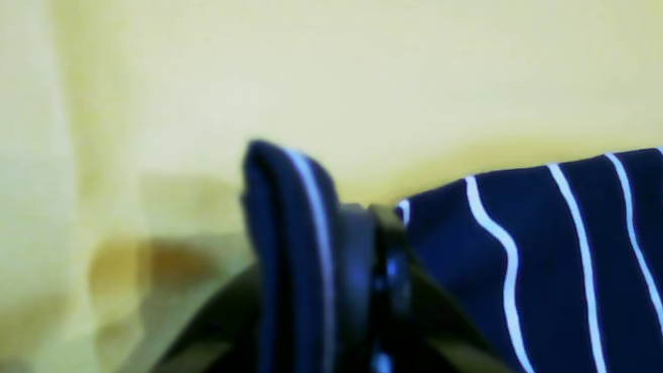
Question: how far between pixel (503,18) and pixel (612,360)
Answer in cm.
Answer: 12.7 cm

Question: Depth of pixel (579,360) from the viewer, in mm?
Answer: 172 mm

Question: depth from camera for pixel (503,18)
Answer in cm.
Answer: 20.7 cm

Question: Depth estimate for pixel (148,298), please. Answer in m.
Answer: 0.122 m

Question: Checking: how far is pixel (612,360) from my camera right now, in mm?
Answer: 178 mm

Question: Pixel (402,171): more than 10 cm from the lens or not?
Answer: yes

